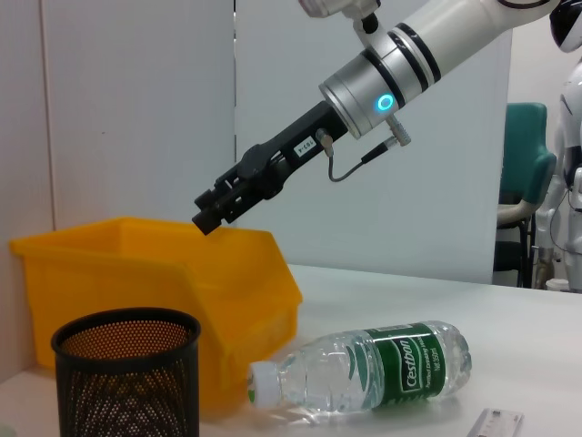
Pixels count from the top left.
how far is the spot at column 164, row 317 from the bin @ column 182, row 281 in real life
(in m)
Roughly 0.049 m

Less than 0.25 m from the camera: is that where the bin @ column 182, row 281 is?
No

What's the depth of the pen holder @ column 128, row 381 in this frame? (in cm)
Roughly 28.6 cm

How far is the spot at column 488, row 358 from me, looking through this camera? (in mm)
Roughly 535 mm

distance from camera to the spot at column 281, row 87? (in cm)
Roughly 82.4 cm

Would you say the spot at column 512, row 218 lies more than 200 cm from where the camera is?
No

